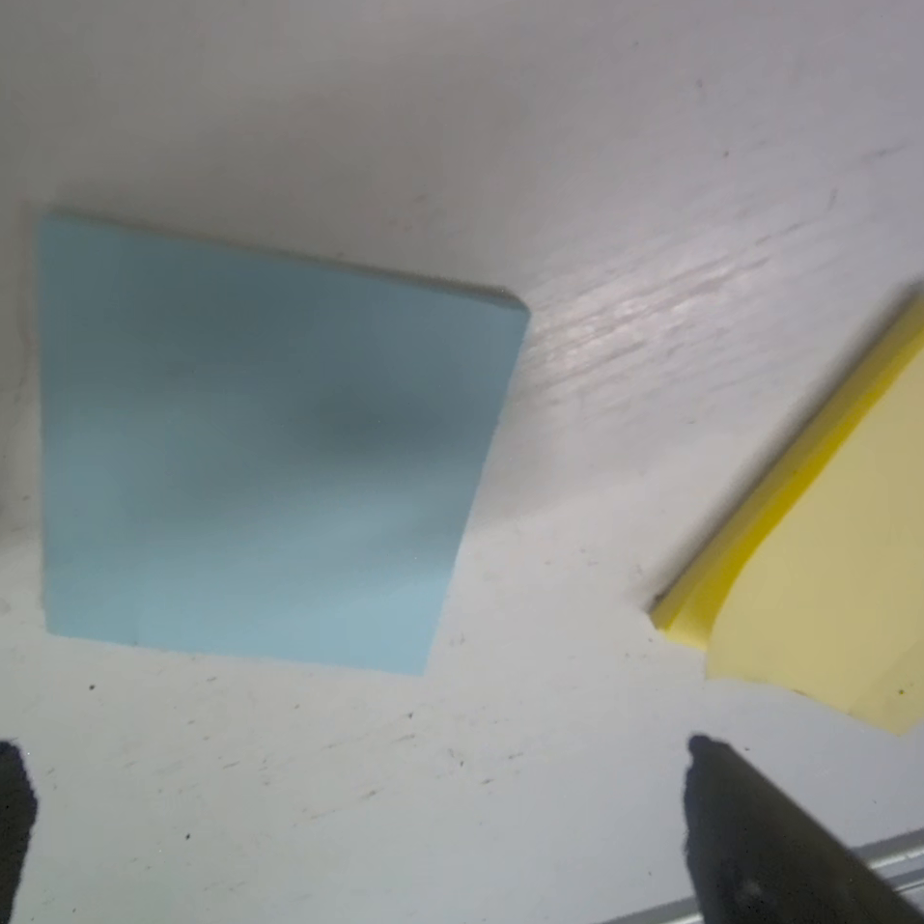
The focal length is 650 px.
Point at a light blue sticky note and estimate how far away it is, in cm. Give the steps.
Pixel: (275, 398)
Opposite edges: (43, 422), (473, 494)
Apparent span = sqrt((473 - 43)^2 + (494 - 422)^2) = 436 px
Real span ≈ 7.9 cm
Distance = focal length * real span / apparent span = 650 * 7.9 / 436 = 11.8 cm
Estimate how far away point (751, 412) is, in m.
0.121
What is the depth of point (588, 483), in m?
0.126
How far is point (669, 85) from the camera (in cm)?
9.5
